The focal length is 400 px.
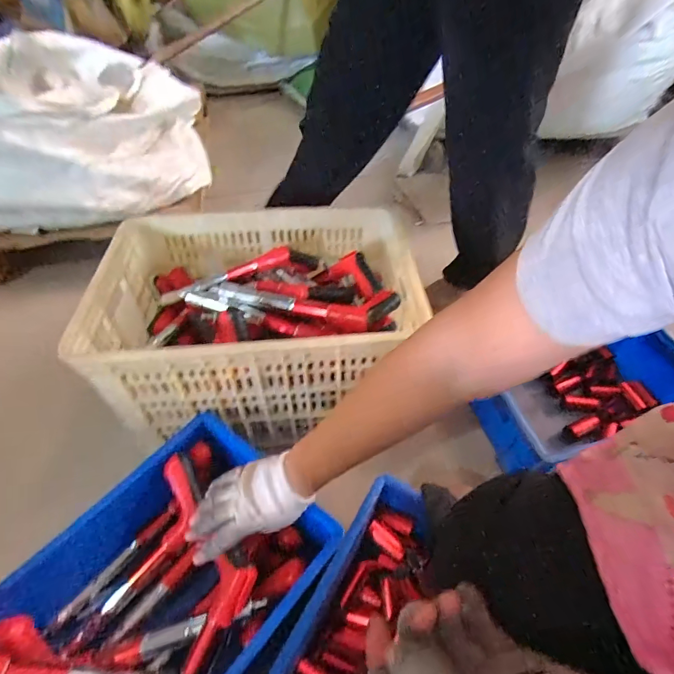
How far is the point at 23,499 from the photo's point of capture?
1.08 metres

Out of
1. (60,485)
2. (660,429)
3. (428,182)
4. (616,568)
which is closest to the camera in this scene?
(616,568)

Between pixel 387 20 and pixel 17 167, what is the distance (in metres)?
0.83

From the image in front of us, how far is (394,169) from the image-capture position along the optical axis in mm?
1514

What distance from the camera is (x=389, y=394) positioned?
38.8 centimetres

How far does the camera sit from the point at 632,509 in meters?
0.26

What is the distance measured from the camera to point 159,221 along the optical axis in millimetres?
751

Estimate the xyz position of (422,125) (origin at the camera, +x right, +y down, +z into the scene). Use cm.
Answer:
(29.7, -74.1, 140.1)

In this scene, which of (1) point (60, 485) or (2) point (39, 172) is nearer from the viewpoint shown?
(2) point (39, 172)

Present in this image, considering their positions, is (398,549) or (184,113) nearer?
(398,549)

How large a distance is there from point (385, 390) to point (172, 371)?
336mm

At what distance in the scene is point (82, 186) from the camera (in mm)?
955

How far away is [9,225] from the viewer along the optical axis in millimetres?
1001

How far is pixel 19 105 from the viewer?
89.6cm

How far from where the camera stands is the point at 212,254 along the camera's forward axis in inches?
33.24

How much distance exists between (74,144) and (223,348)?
0.80 meters

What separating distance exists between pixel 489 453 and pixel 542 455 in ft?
0.87

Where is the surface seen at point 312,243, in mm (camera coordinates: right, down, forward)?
(-52, -199, 848)

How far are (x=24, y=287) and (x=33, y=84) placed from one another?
2.460 feet

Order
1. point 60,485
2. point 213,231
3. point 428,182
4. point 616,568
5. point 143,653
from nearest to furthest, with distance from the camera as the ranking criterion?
point 616,568 → point 143,653 → point 213,231 → point 60,485 → point 428,182

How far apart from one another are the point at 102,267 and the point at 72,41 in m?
1.23

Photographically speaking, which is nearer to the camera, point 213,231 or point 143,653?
point 143,653

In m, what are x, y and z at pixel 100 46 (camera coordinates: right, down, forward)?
(-0.805, -0.990, 1.366)
